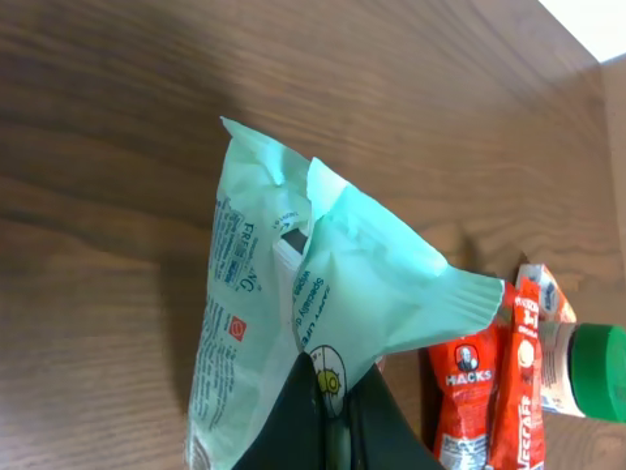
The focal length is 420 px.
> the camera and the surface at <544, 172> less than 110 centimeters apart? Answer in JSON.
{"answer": true}
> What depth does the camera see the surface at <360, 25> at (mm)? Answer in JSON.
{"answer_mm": 289}
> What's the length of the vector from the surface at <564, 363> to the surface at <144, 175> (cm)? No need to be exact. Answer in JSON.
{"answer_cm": 29}
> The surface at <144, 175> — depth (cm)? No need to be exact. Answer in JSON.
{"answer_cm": 19}
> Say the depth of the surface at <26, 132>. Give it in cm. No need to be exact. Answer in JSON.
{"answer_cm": 16}
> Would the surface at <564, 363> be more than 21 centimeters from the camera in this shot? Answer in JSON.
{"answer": true}
